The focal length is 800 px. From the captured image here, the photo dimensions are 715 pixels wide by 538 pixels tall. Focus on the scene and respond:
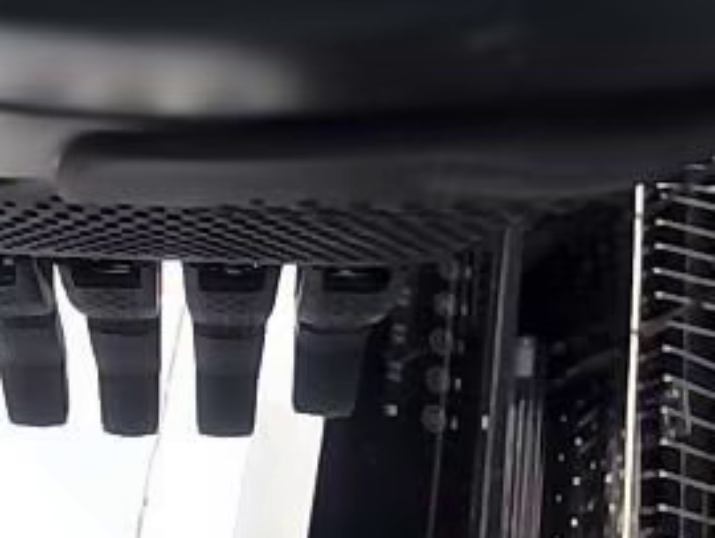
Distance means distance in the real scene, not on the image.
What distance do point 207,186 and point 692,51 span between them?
3.5 centimetres

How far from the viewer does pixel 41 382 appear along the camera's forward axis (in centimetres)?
15.2

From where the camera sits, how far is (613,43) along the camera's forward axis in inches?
2.34

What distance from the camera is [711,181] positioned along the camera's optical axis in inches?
25.95

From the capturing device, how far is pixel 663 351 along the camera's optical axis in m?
0.604

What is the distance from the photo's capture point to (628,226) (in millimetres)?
642

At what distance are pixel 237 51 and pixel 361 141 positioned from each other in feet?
0.042

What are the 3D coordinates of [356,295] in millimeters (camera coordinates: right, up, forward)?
(-1, -5, 138)

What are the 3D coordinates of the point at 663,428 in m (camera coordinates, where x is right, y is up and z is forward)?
(0.204, -0.112, 0.591)

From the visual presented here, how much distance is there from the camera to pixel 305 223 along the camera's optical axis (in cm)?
8.4

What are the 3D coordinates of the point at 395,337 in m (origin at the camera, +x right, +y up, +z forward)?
(0.022, -0.045, 0.513)

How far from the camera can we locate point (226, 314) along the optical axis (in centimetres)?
14.5

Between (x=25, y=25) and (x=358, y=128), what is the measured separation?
0.025m

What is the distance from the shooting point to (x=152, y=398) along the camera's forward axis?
0.168 metres

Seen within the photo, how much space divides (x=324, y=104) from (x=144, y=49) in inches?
0.53

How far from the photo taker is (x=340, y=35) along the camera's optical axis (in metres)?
0.055

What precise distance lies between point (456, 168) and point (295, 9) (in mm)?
20
